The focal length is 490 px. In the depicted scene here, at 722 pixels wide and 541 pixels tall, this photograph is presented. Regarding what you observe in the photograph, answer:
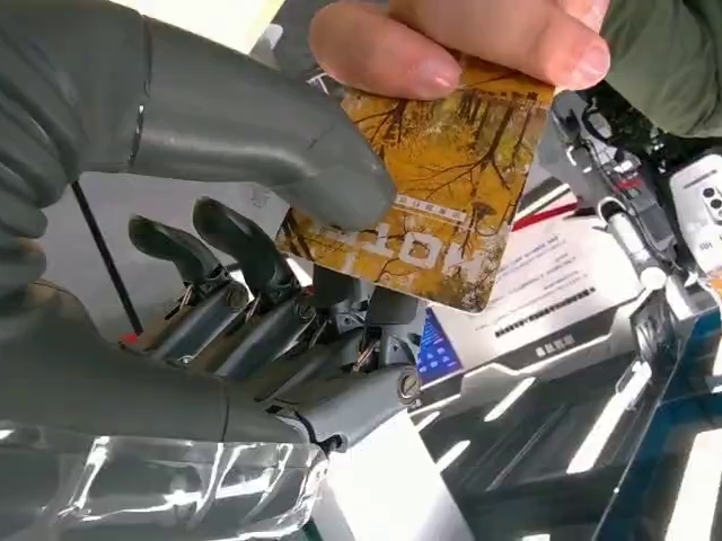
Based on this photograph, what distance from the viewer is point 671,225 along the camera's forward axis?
5.590ft

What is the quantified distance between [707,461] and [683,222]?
1694mm

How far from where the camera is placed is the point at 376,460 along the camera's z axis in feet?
11.021

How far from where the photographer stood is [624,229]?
181.1 cm

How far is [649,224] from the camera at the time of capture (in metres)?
1.771

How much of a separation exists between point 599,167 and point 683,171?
0.301 metres

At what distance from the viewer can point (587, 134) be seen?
191.4cm

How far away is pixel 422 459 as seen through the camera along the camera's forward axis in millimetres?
3557

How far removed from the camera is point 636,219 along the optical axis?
1.783 metres

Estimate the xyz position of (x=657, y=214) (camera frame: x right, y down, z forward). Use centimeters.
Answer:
(108.9, -20.6, 174.0)

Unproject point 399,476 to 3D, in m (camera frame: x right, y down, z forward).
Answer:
(0.275, 1.446, 3.393)

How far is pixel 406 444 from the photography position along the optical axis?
3557 mm

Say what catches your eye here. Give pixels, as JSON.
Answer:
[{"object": "card", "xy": [414, 196]}]
